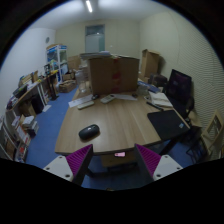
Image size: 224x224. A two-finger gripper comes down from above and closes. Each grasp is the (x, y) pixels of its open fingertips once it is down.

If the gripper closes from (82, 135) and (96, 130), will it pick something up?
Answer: No

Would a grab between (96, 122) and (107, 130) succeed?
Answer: No

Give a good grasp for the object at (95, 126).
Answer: [[78, 130], [86, 142]]

